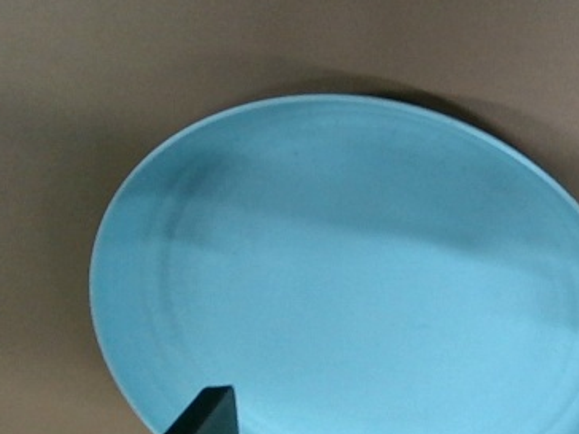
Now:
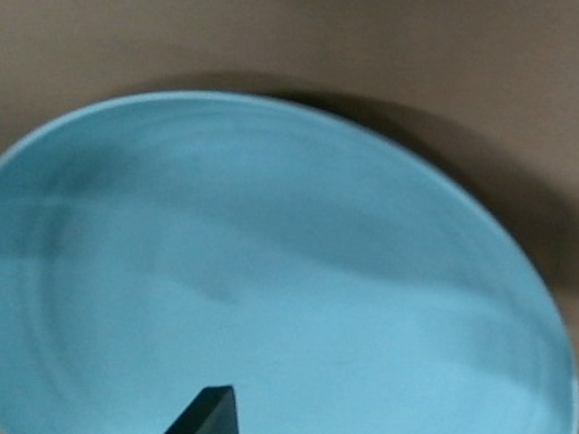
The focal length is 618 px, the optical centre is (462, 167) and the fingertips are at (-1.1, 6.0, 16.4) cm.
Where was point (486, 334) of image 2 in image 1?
[551, 291]
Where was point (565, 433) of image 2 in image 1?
out of view
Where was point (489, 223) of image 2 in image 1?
[555, 190]
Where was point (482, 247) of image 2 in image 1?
[550, 214]
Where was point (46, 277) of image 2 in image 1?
[164, 267]
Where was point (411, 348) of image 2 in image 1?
[484, 309]
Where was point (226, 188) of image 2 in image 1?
[322, 177]
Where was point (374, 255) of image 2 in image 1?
[453, 227]
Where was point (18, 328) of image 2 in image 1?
[139, 312]
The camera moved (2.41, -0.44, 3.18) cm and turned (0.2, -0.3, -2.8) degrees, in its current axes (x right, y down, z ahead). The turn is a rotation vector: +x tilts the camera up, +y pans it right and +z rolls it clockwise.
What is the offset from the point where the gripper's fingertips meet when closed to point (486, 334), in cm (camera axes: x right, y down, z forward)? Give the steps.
In image 1: (551, 291)
Lens distortion: small
With the camera's turn undone = (551, 291) rotated by (-0.2, 0.3, 2.8) degrees = (548, 298)
Parallax in x = 548 − 486 = 62 px
Pixels from centre = 548 − 462 = 86 px
Depth = (focal length × move right − pixels from centre × move ahead) / parallax = (618 × 2.41 − 86 × 3.18) / 62 = (1489.38 − 273.48) / 62 = 1215.9 / 62 = 19.6 cm
Right of the camera = (x − centre x) × depth / focal length = (486 − 462) × 19.6 / 618 = 0.8 cm
Down from the camera = (y − centre y) × depth / focal length = (334 − 167) × 19.6 / 618 = 5.3 cm
Offset = (right, down, depth) − fingertips = (0.8, 5.3, 19.6) − (-1.1, 6.0, 16.4) = (1.9, -0.7, 3.2) cm
Would the fingertips close on that exact spot? no
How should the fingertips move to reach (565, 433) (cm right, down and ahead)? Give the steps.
In image 1: out of view, so can't triangulate
Depth ≈ 19.4 cm
Right of the camera = (x − centre x) × depth / focal length = (565 − 462) × 19.4 / 618 = 3.2 cm
Down from the camera = (y − centre y) × depth / focal length = (433 − 167) × 19.4 / 618 = 8.4 cm
Offset = (right, down, depth) − fingertips = (3.2, 8.4, 19.4) − (-1.1, 6.0, 16.4) = (4.3, 2.4, 3.0) cm
Would the fingertips close on that exact spot? no
